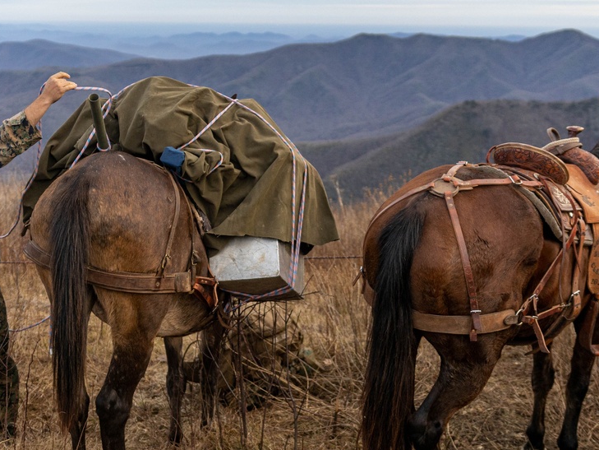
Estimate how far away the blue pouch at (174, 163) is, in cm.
305.3
